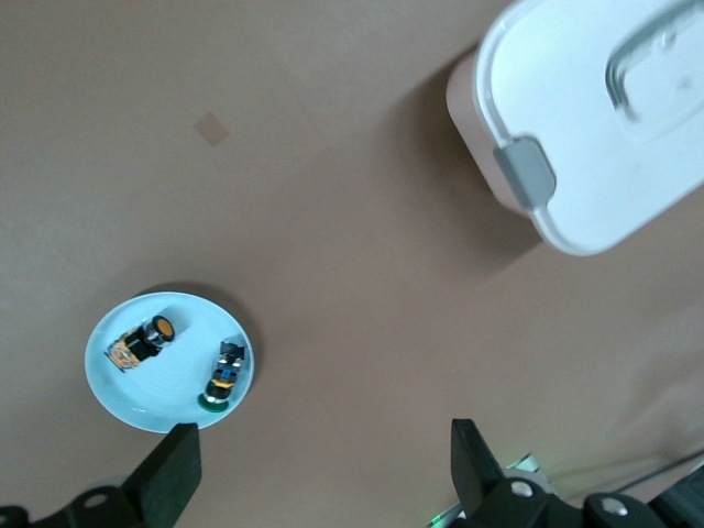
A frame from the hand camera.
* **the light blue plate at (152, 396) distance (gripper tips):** 43.7 cm.
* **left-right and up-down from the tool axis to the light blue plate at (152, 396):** 23.9 cm left / 12.5 cm down.
